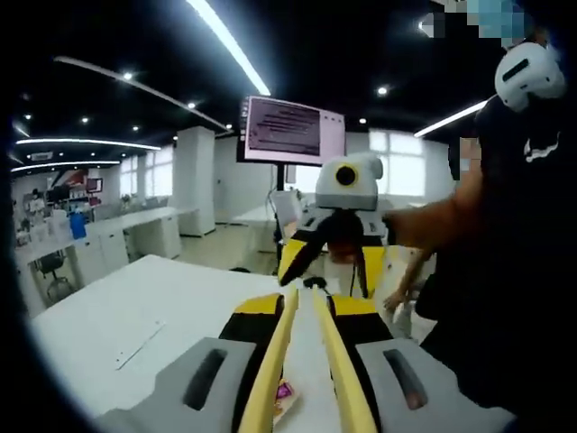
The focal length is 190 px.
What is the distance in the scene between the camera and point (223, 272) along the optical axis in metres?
0.868

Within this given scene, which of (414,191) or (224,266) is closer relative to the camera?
(224,266)

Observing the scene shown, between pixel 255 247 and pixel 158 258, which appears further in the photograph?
pixel 255 247

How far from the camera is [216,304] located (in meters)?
0.604

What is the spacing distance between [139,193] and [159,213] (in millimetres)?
2960

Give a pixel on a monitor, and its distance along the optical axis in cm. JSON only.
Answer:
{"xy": [290, 132], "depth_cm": 86.8}

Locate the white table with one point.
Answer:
(135,307)

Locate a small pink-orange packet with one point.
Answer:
[285,399]

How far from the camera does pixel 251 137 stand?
78.4 cm

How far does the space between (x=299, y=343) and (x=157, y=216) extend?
299.5 cm

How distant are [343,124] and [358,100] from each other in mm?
3004

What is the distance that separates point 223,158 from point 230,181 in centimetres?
68.9

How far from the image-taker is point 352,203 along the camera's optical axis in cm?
22.9

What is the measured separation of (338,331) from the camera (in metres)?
0.069

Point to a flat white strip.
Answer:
(138, 345)

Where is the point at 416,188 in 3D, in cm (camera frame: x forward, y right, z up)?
(440.6, 302.7, 69.5)

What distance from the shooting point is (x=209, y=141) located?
4.035 m

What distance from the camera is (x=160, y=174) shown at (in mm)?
4198

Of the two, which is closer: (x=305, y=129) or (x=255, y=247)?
(x=305, y=129)

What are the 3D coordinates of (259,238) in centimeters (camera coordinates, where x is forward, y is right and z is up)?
(275.1, -63.7, -35.9)

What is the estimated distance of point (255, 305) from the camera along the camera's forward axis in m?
0.088
